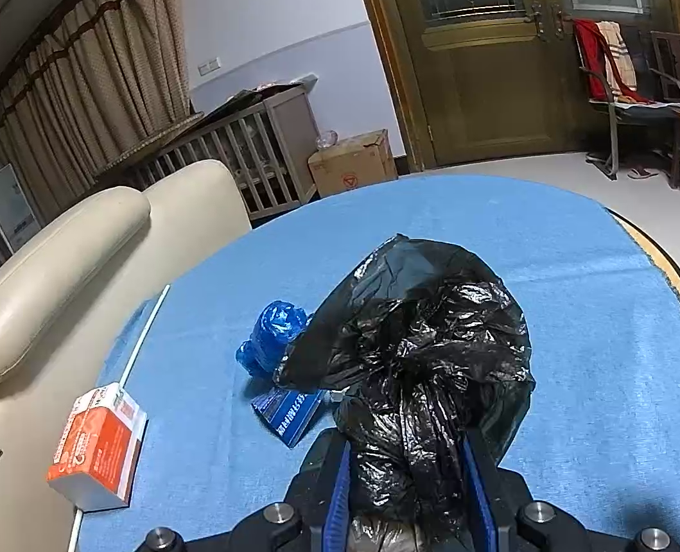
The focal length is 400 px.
In this picture, how far from the camera is the surface at (361,185)? (Unit: m)
Answer: 2.40 m.
From the camera, how far is the crumpled black plastic bag seen at (422,386)? (Unit: m)
Answer: 0.12 m.
Is the surface at (621,158) more distant from the camera than 4 m? Return a boolean.
Answer: False
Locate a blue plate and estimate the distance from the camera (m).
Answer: Not in the image.
